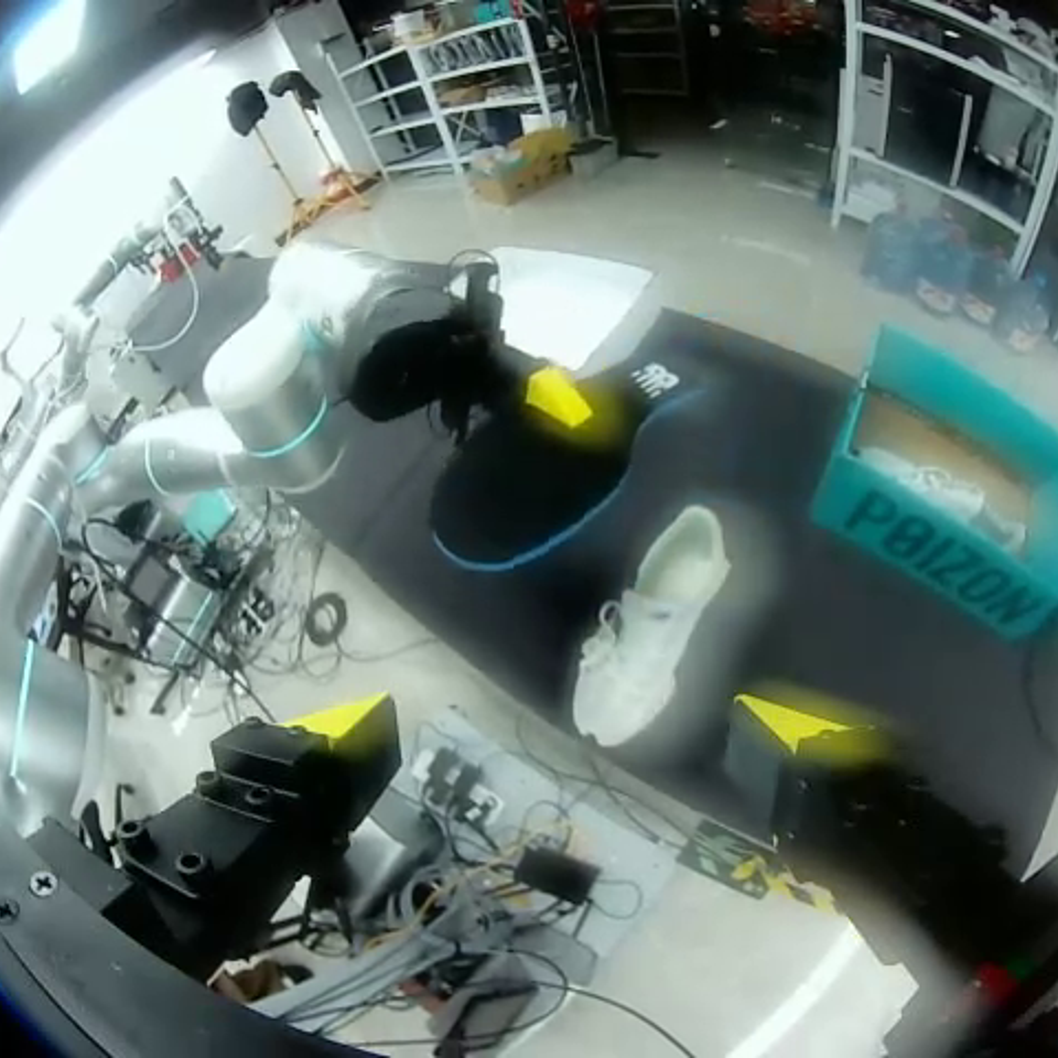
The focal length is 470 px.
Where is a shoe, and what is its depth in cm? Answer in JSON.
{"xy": [631, 660], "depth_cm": 47.1}
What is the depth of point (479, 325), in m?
0.282
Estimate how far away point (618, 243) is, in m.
2.229
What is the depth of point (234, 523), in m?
1.713
